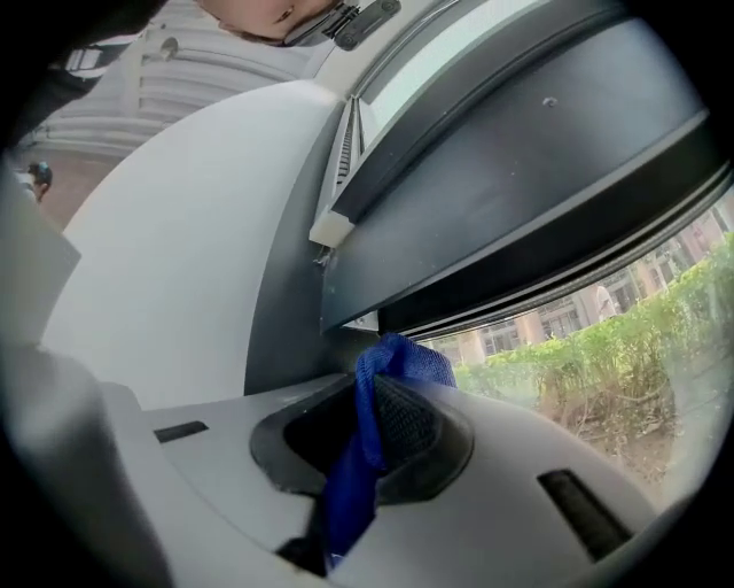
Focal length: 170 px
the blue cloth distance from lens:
10 centimeters.
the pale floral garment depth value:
No pale floral garment visible.
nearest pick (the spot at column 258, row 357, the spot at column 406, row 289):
The spot at column 406, row 289.
